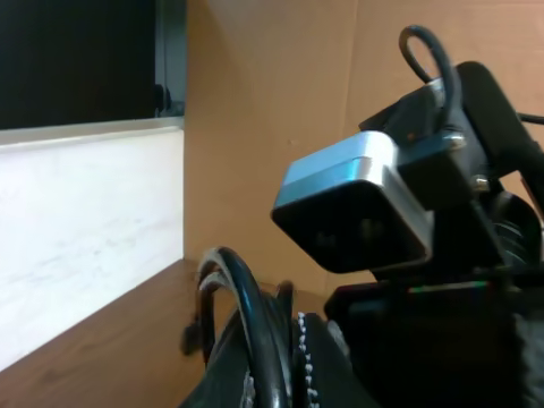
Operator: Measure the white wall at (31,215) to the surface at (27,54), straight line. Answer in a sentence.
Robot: The segment joining the white wall at (31,215) and the surface at (27,54) has a length of 29.5 cm.
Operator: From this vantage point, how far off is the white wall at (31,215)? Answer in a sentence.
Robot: Looking through the camera, the white wall at (31,215) is about 61.9 cm away.
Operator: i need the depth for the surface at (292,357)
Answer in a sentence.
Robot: The camera depth at the surface at (292,357) is 7.7 cm.
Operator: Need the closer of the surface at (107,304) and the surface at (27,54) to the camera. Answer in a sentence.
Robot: In this photo, of the surface at (107,304) and the surface at (27,54), the one closer to the camera is the surface at (27,54).
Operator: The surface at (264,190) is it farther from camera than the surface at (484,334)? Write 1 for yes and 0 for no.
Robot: 1
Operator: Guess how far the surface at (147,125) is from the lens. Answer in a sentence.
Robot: From the lens, the surface at (147,125) is about 86.9 cm away.
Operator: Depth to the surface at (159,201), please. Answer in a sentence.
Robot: The depth of the surface at (159,201) is 91.8 cm.
